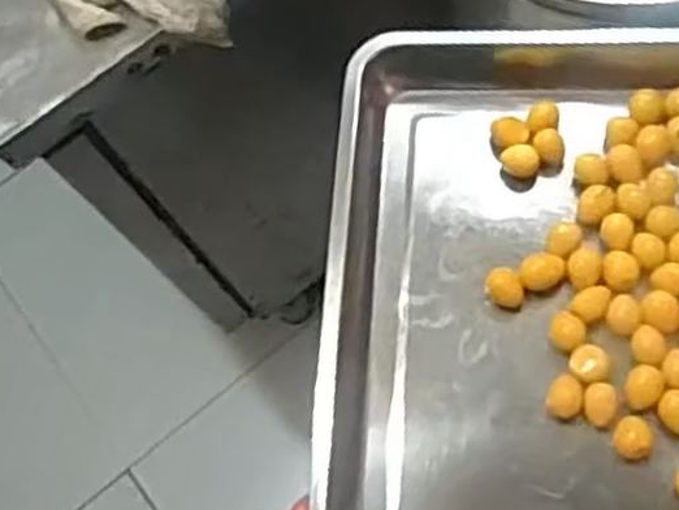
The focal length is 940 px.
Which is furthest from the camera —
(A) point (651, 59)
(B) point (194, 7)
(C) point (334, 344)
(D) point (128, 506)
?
(D) point (128, 506)

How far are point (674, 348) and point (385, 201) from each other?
0.242 m

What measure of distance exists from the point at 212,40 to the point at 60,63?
5.36 inches

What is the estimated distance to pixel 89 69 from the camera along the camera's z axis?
0.881m

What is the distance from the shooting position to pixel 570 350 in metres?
0.645

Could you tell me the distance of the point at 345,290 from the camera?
66.1 centimetres

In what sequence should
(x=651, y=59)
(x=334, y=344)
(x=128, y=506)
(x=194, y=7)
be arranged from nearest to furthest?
1. (x=334, y=344)
2. (x=651, y=59)
3. (x=194, y=7)
4. (x=128, y=506)

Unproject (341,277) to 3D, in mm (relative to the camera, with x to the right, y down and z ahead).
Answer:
(3, 16, 662)

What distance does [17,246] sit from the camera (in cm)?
182.6

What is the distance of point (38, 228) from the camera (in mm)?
1822

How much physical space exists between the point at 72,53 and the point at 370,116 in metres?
0.314

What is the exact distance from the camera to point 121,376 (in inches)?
72.58

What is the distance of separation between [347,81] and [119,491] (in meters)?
1.058

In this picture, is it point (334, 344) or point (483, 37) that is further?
point (483, 37)

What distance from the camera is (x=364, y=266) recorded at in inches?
26.93

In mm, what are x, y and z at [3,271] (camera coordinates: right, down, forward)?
(-615, 31, 1824)

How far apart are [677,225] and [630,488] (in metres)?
0.193

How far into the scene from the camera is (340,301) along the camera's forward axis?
2.149 feet

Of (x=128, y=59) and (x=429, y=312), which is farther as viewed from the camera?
(x=128, y=59)

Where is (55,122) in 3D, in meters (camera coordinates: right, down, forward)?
(-0.254, -0.119, 0.888)

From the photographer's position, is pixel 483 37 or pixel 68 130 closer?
pixel 483 37

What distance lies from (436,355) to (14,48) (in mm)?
502

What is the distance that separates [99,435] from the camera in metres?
1.827
